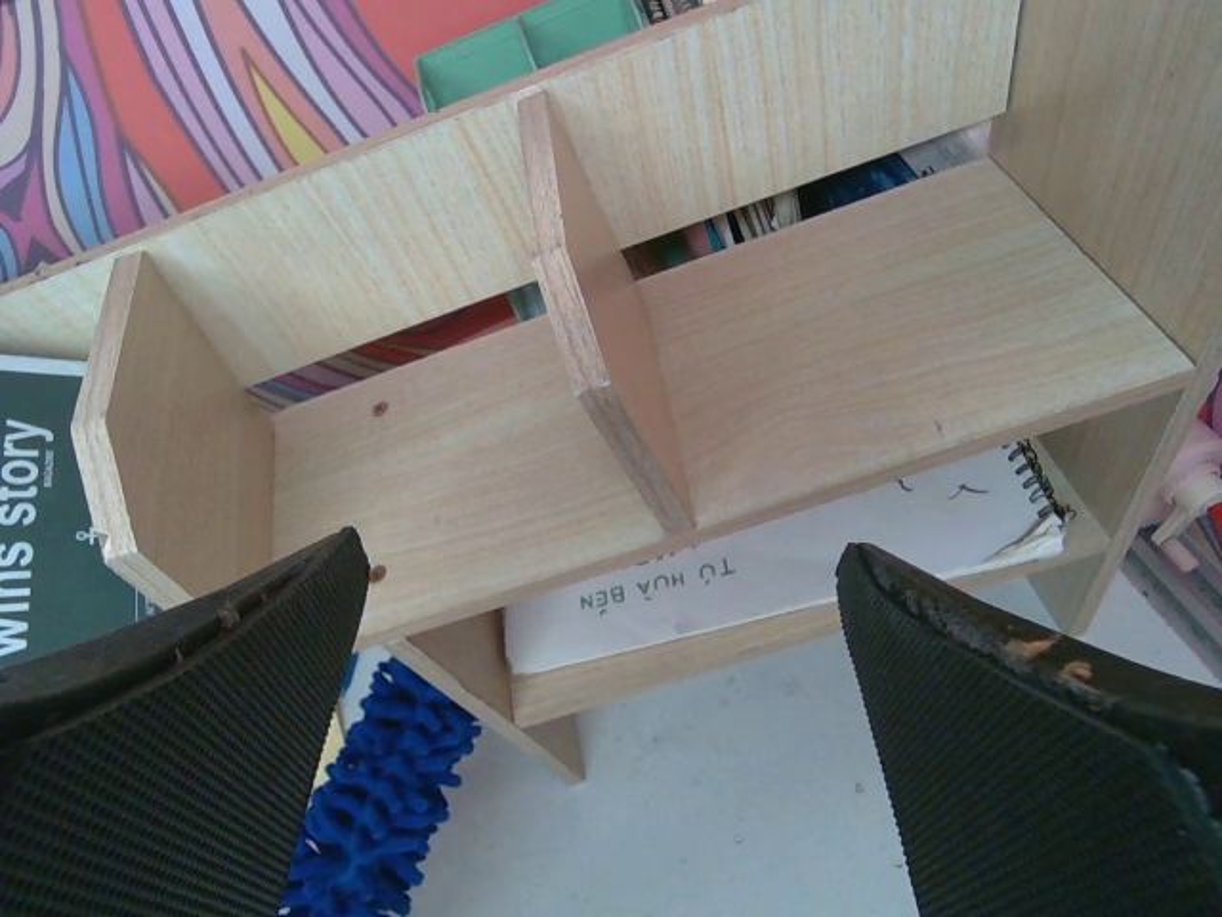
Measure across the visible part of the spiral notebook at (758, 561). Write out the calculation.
Actual size ≈ 28.3 cm
Edges: (506, 618), (1054, 495)
Size in pixels = √((1054 − 506)² + (618 − 495)²) = 562 px
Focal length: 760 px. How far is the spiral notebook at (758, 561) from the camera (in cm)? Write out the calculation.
Distance = focal length × actual size ÷ size in pixels = 760 × 28.3 ÷ 562 = 38.3 cm
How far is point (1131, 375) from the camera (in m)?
0.267
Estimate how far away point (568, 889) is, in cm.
45.5
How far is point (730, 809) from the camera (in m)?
0.456
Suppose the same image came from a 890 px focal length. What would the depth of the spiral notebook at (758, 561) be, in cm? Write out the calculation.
Distance = focal length × actual size ÷ size in pixels = 890 × 28.3 ÷ 562 = 44.8 cm
